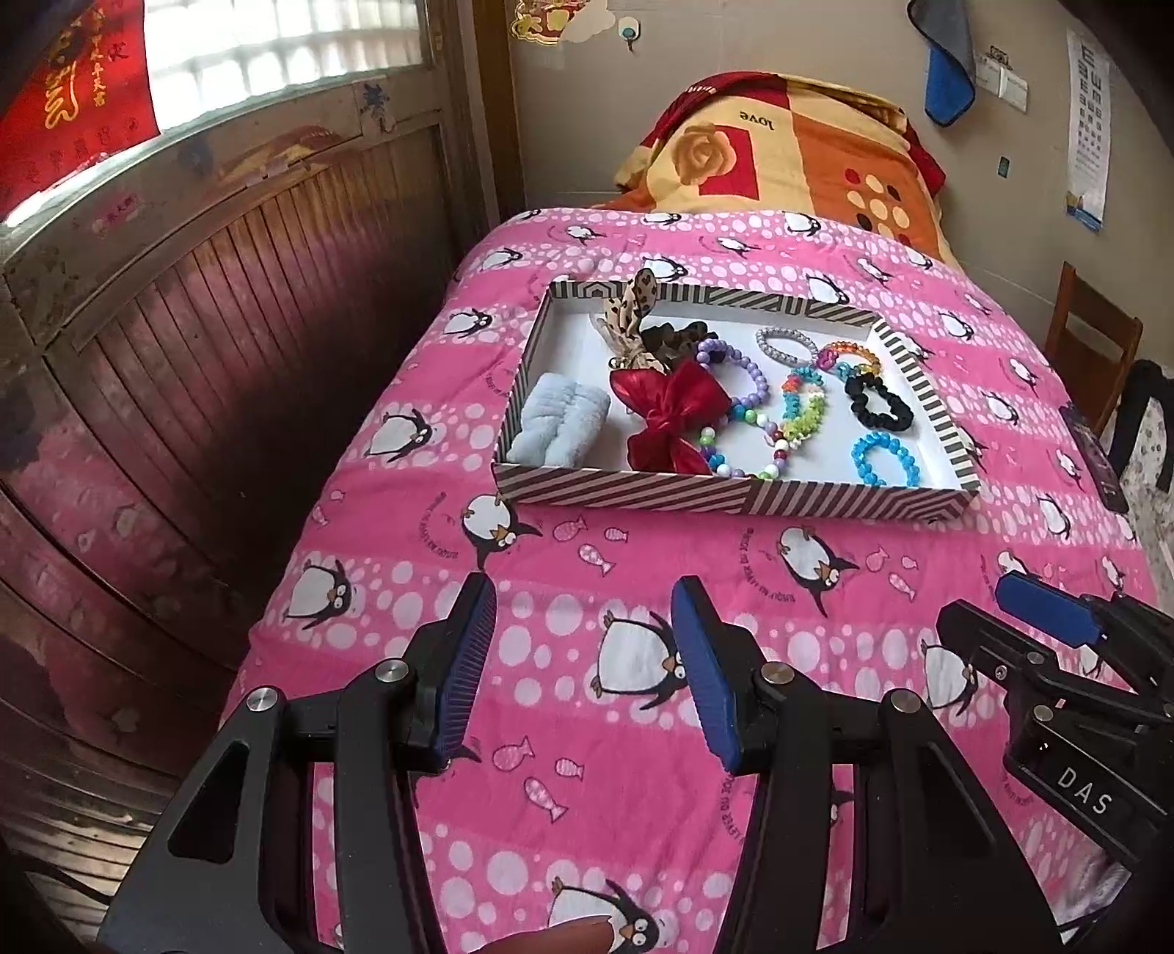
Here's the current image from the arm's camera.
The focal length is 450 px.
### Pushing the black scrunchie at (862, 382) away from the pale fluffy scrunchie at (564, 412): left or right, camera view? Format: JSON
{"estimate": "right"}

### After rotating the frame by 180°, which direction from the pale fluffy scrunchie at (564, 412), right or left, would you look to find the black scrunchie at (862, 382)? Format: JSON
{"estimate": "left"}

